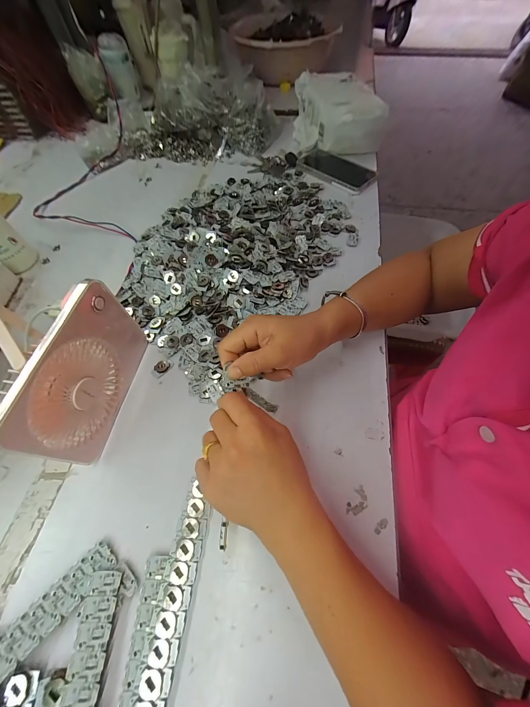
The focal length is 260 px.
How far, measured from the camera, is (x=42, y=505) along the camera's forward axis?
296 millimetres

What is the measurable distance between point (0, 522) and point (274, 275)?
0.45 metres

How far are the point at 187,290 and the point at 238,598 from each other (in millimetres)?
382

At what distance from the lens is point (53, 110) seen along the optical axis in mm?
705

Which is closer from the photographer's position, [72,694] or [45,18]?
[72,694]

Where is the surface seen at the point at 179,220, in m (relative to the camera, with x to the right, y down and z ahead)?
(-0.162, -0.251, 0.499)

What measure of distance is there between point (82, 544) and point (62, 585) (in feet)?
0.10

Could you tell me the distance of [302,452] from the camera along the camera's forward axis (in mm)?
311

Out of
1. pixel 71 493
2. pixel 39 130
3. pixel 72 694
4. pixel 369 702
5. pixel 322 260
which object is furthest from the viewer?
pixel 39 130

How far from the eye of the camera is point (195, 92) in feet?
2.03

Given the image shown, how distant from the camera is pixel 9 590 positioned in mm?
261

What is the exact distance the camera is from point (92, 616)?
240 millimetres

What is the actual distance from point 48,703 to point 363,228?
2.246 feet

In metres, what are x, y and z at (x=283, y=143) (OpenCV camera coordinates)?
(0.044, -0.495, 0.625)

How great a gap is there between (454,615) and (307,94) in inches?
35.62

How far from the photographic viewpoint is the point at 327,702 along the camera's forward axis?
0.22 meters

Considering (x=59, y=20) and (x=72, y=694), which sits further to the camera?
(x=59, y=20)

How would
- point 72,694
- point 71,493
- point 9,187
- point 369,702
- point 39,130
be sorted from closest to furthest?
point 369,702
point 72,694
point 71,493
point 9,187
point 39,130

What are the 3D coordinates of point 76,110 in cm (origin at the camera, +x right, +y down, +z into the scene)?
(-52.9, -68.1, 74.3)

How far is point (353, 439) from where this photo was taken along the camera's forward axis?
0.32 metres

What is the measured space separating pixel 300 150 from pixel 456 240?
1.506 ft

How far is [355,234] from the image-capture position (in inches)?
18.62

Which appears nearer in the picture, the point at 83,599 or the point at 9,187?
the point at 83,599
